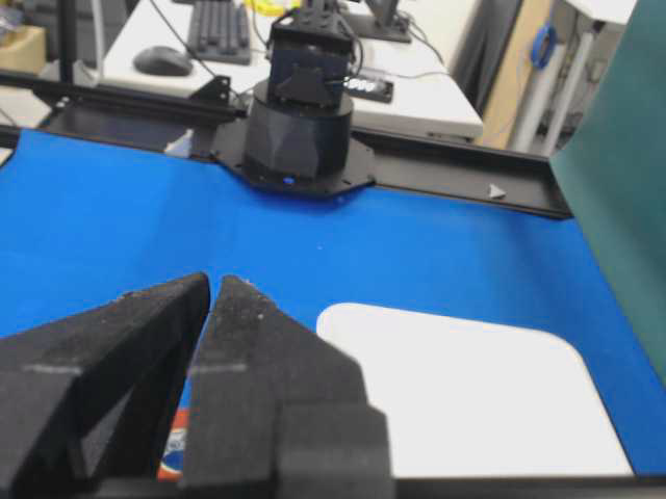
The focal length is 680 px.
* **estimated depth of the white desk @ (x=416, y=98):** 119.6 cm
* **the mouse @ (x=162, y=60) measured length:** 8.9 cm
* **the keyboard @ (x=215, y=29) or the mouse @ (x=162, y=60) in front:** the mouse
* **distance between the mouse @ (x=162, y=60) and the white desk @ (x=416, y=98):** 43.8 cm
